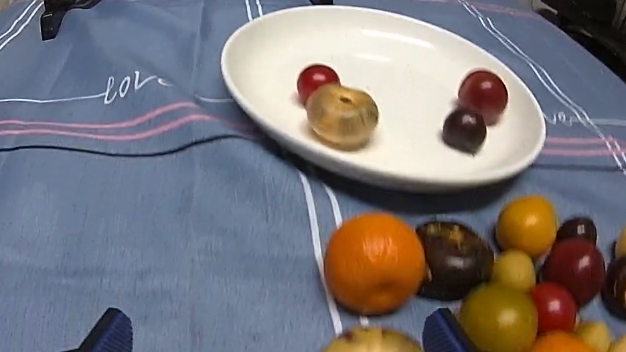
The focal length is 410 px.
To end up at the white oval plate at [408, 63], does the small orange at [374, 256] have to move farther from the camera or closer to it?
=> Farther
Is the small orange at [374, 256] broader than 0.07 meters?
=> No
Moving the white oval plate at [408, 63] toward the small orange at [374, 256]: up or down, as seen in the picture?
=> Down
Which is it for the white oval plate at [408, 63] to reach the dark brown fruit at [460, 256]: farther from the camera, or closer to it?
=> Closer
